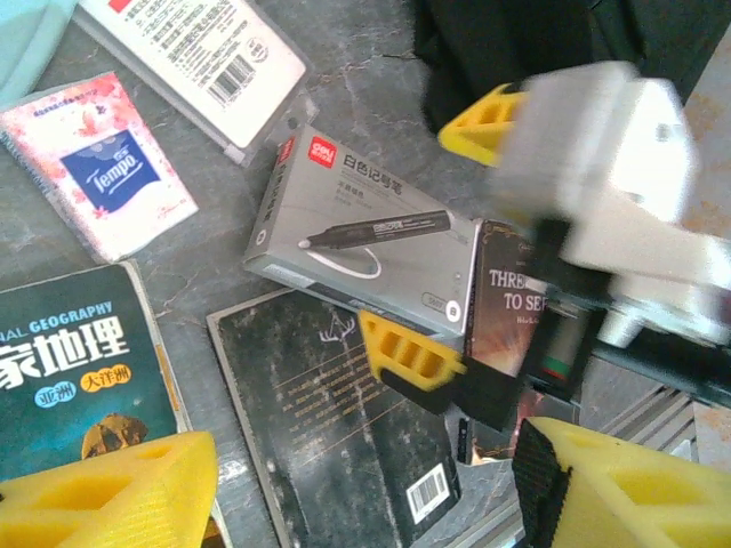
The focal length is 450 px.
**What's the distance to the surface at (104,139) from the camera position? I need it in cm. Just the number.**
20.4

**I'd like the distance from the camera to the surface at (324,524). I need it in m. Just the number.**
0.284

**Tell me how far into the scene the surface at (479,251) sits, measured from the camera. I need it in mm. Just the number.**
380

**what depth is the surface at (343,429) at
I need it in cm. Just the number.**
29.2

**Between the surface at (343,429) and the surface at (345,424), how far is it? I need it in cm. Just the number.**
0.4

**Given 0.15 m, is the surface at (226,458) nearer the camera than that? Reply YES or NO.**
NO

